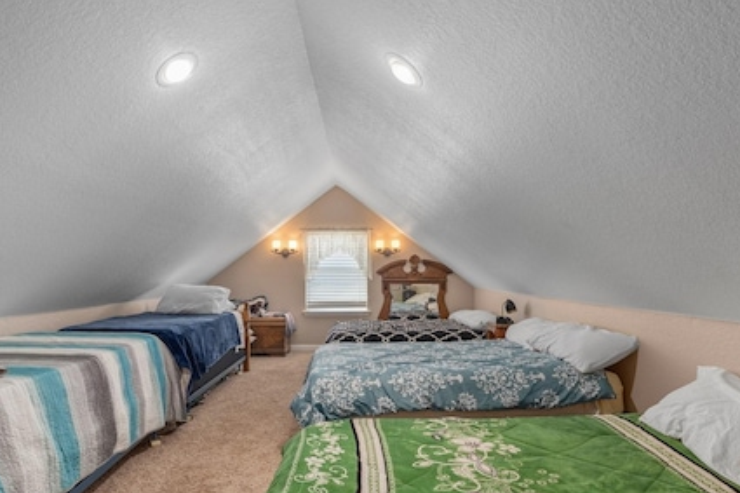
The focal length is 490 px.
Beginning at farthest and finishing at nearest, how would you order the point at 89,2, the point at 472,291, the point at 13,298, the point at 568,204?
the point at 472,291 > the point at 13,298 > the point at 568,204 > the point at 89,2

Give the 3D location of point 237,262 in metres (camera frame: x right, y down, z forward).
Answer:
(-1.81, 0.21, 6.46)

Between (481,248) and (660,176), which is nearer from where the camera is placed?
(660,176)

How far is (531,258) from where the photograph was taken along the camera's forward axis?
3461mm

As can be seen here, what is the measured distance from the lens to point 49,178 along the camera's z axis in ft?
7.12

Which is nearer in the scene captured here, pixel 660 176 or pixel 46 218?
pixel 660 176

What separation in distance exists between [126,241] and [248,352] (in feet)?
7.20

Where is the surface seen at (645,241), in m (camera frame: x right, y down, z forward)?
(1.13, -0.02, 2.11)

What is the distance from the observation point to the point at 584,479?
143 cm

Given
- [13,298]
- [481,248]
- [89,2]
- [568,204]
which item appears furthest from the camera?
[481,248]

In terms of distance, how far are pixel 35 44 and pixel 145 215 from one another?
187 centimetres

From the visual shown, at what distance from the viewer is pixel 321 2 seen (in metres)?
2.15

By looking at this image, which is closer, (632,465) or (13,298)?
(632,465)

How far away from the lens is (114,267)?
372 cm

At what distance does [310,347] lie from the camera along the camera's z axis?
6.40 m

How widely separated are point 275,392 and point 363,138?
2342 mm

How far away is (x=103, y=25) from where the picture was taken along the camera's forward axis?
65.7 inches

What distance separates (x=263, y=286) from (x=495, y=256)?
11.3 ft

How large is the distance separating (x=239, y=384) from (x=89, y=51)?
140 inches

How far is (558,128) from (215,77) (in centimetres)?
167

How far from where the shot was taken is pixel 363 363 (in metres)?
2.93

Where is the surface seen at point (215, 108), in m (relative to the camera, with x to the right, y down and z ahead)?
(-0.91, -0.80, 2.75)

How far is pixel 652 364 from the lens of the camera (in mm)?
2645
